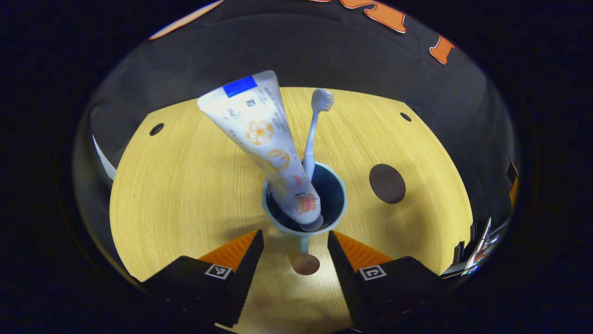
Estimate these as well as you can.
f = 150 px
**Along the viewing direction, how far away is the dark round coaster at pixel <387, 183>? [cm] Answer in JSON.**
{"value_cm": 24.1}

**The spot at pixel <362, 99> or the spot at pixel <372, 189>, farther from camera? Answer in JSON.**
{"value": "spot at pixel <362, 99>"}

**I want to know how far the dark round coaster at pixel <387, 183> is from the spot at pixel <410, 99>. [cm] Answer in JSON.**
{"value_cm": 59.2}

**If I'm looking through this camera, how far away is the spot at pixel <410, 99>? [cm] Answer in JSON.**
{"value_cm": 46.5}

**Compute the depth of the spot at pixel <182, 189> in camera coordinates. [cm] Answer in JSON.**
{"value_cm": 19.1}

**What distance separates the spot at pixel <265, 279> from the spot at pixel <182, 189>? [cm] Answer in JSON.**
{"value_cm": 20.0}

